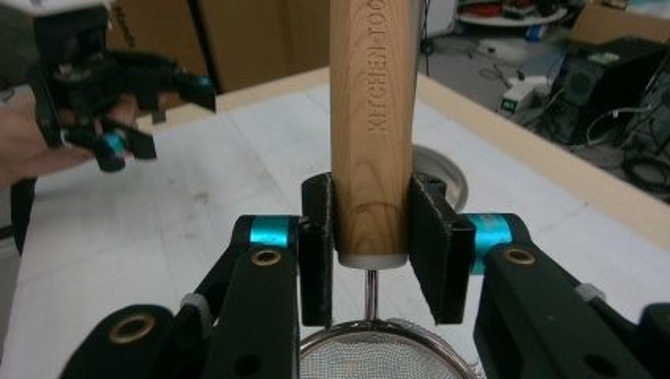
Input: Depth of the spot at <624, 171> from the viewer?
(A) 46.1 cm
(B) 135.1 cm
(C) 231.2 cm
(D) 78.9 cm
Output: B
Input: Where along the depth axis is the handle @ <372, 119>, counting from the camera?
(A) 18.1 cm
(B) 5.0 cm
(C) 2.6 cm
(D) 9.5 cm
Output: D
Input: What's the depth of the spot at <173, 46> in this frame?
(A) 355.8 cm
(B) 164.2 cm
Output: B
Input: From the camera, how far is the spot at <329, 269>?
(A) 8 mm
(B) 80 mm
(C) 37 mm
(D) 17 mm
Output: B
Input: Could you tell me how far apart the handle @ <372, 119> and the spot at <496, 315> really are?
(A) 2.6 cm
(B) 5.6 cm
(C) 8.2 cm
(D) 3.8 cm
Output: B
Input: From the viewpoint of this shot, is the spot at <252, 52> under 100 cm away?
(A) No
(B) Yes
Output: A
